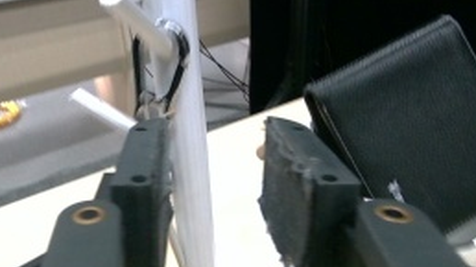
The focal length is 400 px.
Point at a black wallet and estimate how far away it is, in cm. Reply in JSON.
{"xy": [410, 116], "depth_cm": 23.5}
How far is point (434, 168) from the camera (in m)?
0.232
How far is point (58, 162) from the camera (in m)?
1.706
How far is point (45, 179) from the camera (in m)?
1.600
